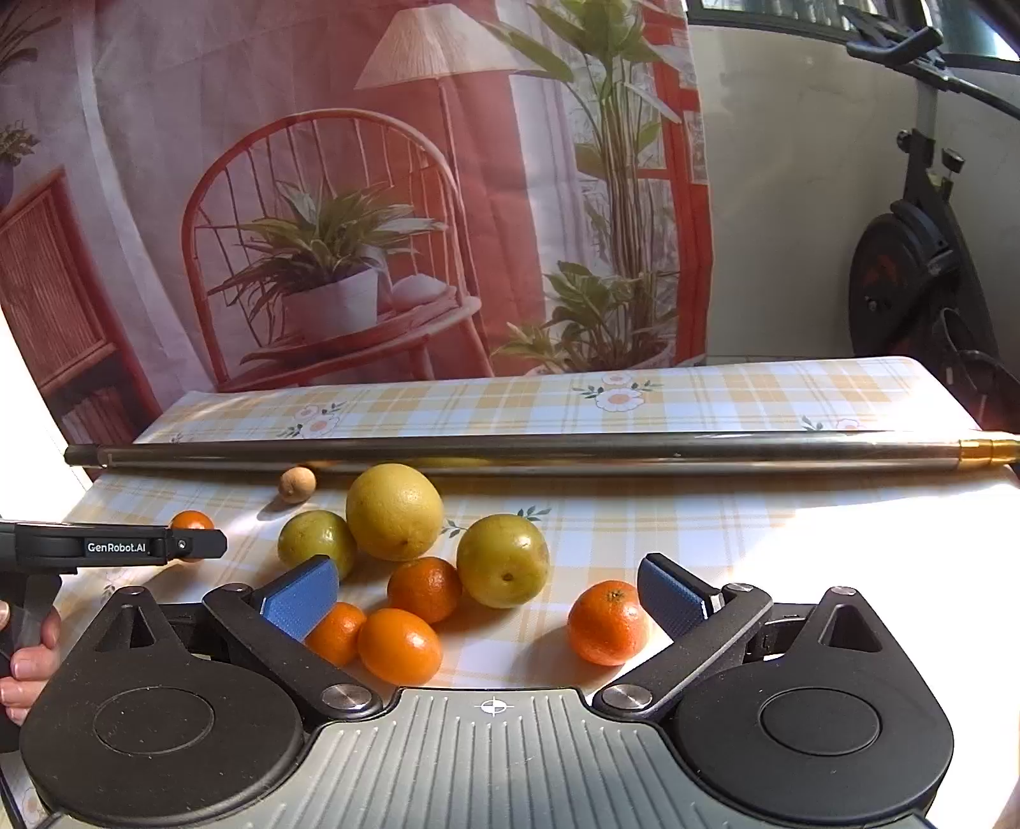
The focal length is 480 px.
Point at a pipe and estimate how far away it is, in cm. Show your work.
Pixel: (618, 453)
Opposite edges: (542, 434), (542, 475)
Size in pixels = 475 - 434 = 41 px
Physical size ≈ 2.5 cm
Depth = focal length × physical size / size in pixels = 480 × 2.5 / 41 = 29.3 cm
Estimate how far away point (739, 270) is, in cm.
108.2
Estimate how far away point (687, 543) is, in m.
0.241
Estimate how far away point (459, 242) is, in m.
0.665
